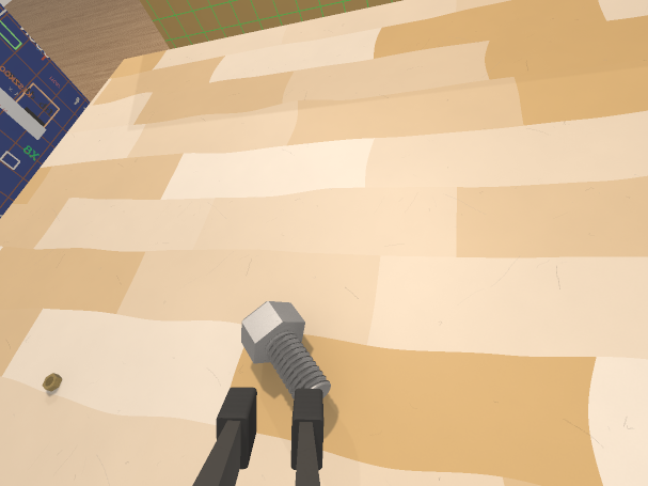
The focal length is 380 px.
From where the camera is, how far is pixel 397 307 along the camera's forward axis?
0.22 m

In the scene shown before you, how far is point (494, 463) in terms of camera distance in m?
0.17

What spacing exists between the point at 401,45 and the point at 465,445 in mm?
341

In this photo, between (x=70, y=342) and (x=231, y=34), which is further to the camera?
(x=231, y=34)

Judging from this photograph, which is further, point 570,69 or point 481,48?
point 481,48

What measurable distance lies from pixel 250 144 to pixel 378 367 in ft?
0.76

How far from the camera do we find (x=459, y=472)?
0.17 metres

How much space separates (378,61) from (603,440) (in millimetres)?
331

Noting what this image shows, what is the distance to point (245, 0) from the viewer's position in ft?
1.81

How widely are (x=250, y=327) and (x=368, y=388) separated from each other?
0.07 metres

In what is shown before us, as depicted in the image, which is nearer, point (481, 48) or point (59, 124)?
point (481, 48)

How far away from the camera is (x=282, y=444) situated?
19.4 cm

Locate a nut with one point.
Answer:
(51, 381)

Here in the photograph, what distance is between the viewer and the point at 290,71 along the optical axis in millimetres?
395

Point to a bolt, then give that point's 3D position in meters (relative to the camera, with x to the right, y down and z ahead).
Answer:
[282, 346], at (-0.022, 0.054, 0.198)

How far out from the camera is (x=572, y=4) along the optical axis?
1.066 ft

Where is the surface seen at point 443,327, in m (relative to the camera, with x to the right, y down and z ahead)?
(0.065, 0.046, 0.204)

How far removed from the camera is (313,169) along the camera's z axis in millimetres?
302

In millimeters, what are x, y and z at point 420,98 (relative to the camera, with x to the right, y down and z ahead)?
(80, -119, 313)
